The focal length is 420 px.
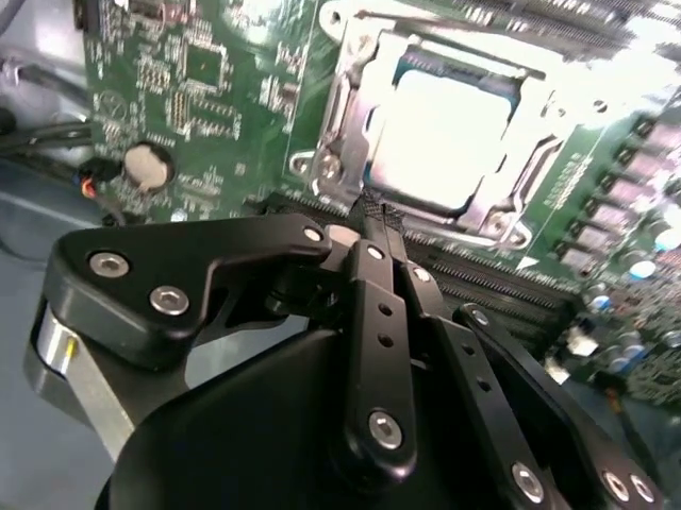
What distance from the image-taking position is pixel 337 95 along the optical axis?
151 mm

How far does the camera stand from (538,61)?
0.135m

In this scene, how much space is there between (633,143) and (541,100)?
0.120ft

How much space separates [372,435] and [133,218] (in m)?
0.188

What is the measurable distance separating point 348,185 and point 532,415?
0.105 metres

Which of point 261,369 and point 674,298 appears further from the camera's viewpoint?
point 674,298

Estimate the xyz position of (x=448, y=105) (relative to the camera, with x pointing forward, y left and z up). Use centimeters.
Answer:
(14.2, -3.7, 5.0)

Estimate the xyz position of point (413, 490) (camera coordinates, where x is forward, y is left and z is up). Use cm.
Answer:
(6.3, -1.1, -3.6)

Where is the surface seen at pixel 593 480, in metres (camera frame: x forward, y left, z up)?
(0.075, -0.046, -0.041)

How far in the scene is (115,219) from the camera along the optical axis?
20.1cm

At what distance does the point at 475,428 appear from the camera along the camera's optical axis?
0.233 ft

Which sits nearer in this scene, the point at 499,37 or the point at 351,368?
the point at 351,368

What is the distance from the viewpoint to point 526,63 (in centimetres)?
13.5

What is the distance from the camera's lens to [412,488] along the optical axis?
63mm

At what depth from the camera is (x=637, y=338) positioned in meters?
0.182

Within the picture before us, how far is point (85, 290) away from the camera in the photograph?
6.6 centimetres

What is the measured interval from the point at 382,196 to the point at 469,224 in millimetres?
36

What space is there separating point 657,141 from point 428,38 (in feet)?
0.269

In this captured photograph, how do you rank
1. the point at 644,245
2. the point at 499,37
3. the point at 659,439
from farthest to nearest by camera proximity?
the point at 659,439 > the point at 644,245 > the point at 499,37

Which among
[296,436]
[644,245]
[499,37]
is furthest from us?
[644,245]

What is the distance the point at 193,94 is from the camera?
168 millimetres

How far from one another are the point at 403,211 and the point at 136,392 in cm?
12.5

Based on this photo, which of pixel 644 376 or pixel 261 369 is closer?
pixel 261 369
